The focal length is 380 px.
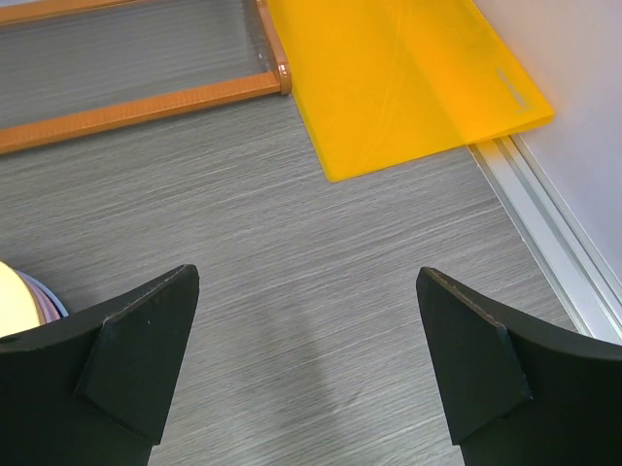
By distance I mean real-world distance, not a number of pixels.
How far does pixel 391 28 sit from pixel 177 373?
0.432 metres

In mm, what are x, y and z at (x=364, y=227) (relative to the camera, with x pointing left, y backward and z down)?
(-45, -328, -4)

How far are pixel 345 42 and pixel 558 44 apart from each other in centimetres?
21.1

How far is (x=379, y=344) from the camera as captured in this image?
288 mm

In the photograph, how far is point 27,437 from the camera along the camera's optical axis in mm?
65

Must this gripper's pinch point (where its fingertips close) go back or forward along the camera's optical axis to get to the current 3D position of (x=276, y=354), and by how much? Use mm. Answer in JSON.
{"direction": "forward", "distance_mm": 134}

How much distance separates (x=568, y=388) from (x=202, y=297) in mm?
272

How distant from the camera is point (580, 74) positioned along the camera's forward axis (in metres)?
0.355

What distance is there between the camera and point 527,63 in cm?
40.9

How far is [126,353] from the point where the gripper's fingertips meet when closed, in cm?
7.1

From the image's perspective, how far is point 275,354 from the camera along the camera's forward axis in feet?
0.931

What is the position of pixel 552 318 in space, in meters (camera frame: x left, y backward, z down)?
(-0.192, -0.301, 0.069)

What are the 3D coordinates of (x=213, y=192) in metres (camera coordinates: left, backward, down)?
(0.088, -0.338, -0.035)

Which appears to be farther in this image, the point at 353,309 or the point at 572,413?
the point at 353,309

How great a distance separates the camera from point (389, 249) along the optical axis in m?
0.320

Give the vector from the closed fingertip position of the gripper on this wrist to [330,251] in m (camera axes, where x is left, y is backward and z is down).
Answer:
(-0.018, -0.169, -0.002)

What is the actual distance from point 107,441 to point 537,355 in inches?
3.69

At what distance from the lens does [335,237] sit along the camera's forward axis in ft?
1.061

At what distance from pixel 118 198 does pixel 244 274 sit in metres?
0.135

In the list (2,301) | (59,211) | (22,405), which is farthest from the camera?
(59,211)

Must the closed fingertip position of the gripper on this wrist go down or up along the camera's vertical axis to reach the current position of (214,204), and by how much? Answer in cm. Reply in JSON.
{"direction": "up", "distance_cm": 4.3}

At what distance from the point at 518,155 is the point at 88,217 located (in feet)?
1.361

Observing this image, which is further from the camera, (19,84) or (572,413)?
(19,84)

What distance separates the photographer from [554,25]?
36.6 cm

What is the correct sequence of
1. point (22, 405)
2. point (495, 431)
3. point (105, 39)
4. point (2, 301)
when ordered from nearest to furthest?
point (22, 405) → point (495, 431) → point (2, 301) → point (105, 39)

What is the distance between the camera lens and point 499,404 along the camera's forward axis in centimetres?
8.5
